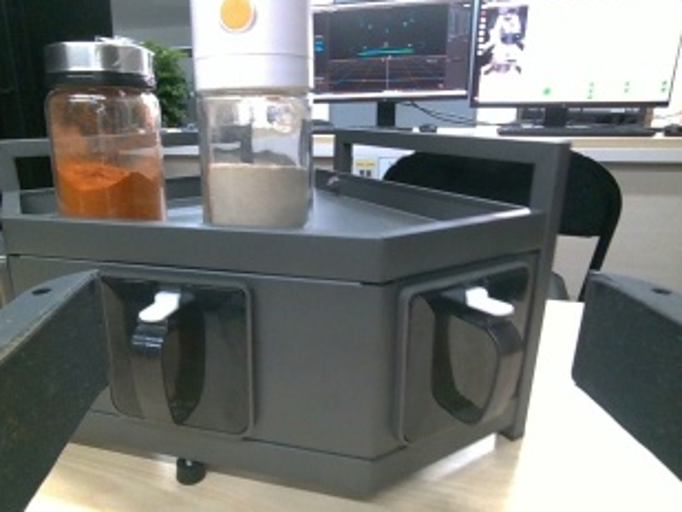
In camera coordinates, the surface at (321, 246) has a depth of 19 cm.
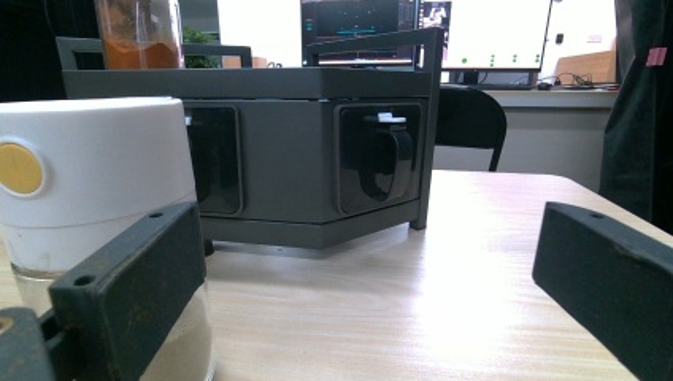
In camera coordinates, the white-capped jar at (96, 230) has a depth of 8 cm.
